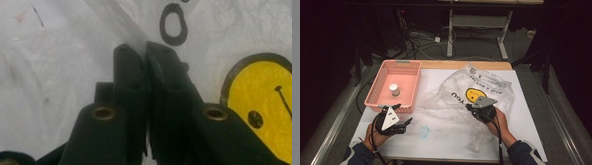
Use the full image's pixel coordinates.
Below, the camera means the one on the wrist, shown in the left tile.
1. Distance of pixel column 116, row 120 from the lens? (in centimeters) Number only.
7.1
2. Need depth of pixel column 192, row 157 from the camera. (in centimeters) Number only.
7.6
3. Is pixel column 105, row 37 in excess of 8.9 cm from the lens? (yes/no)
yes
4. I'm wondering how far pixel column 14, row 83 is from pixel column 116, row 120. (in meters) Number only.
0.122
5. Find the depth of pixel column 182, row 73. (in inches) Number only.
3.6
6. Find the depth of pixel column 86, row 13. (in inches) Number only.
8.4
